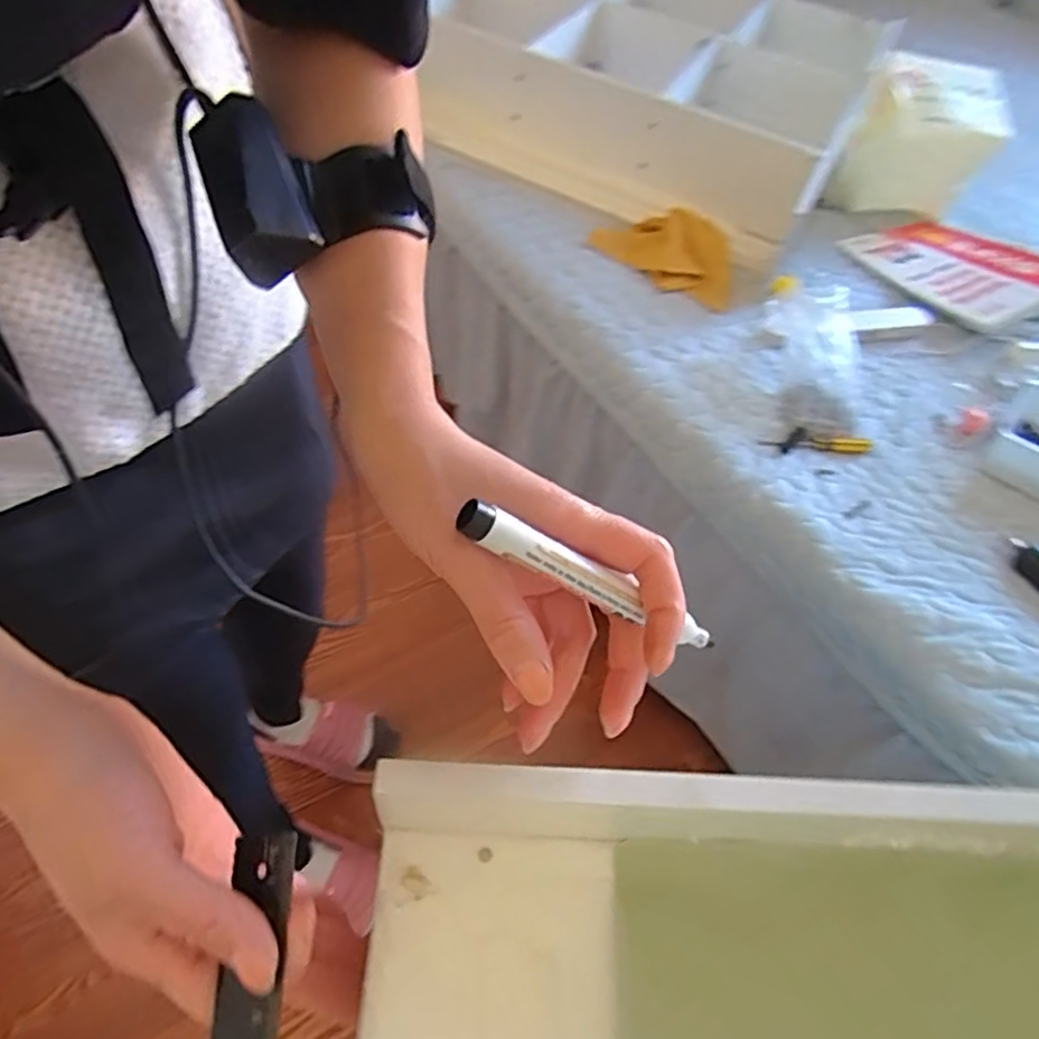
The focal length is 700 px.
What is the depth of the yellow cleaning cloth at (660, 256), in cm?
104.7
